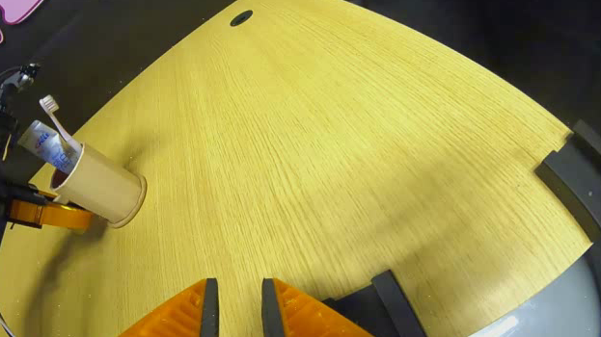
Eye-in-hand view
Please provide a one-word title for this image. Tabletop
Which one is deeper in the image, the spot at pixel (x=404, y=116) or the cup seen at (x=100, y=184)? The cup seen at (x=100, y=184)
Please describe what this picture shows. The picture shows a light wooden table viewed from above, with a beige cup containing a toothbrush and a tube near the left edge, and orange and black gripper fingers at the bottom.
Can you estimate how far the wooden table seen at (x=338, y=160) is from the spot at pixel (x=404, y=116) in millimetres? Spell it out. Sixty-four millimetres
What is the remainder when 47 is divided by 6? The remainder is five.
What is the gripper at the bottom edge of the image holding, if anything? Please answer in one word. Nothing
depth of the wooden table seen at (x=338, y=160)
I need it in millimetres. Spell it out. Two hundred thirty-six millimetres
